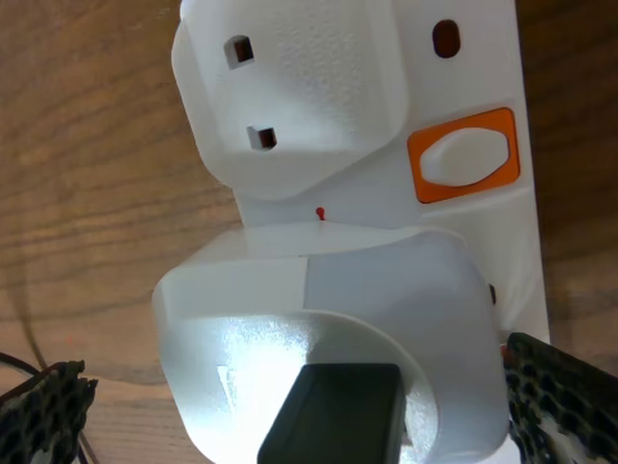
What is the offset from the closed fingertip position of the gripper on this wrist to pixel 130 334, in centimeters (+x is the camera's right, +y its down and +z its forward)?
(-6.5, 0.8, 7.1)

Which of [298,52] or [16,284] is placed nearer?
[298,52]

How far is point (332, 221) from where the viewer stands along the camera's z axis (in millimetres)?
96

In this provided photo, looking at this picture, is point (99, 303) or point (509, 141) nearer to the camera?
point (509, 141)

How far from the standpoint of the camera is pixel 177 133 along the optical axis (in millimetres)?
128

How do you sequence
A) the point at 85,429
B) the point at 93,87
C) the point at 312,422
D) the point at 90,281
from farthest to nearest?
the point at 85,429 → the point at 90,281 → the point at 93,87 → the point at 312,422

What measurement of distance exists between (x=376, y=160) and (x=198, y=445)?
7.3cm

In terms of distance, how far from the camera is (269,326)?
7.2cm

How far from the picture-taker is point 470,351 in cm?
6.9

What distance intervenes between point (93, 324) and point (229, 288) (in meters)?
0.124

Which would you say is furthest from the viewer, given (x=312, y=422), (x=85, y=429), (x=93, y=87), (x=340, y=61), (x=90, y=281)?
(x=85, y=429)

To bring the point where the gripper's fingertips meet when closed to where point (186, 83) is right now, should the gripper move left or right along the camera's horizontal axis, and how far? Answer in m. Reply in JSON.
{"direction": "left", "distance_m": 0.019}

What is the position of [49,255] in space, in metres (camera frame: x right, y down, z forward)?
(-0.107, 0.010, 0.163)

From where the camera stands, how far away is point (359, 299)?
0.227ft

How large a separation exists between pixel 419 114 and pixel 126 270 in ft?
0.395

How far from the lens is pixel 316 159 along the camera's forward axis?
9.0 cm

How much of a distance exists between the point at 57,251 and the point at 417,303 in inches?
5.91

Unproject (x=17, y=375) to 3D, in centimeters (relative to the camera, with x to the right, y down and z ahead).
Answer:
(-14.9, 7.3, 20.0)

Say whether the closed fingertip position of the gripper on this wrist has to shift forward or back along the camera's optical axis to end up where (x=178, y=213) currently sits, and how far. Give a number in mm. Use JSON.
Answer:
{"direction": "forward", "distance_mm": 44}

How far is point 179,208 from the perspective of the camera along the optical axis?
13.7 centimetres

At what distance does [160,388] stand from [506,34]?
0.559 feet

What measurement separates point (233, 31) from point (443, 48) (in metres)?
0.042

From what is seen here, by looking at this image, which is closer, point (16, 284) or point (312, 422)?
point (312, 422)

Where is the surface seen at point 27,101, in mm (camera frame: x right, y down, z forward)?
(-99, -46, 138)

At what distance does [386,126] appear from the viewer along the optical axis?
0.084 m

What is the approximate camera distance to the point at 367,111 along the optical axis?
0.272ft

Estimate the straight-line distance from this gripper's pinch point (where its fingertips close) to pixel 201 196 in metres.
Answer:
0.066
